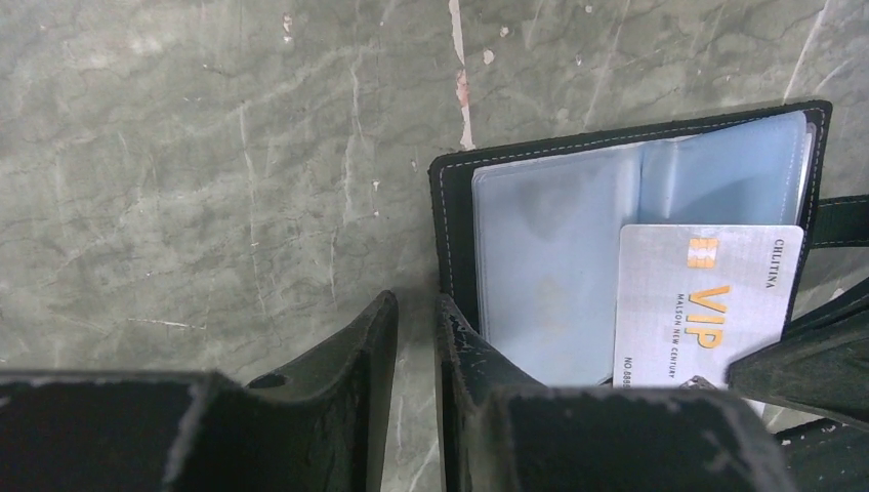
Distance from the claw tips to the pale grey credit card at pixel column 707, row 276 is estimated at 102 millimeters.
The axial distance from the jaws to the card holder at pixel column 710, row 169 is 41 millimeters.
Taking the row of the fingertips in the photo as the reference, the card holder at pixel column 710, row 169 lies above it.
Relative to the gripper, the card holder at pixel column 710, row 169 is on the right.
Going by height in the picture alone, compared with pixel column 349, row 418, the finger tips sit higher.
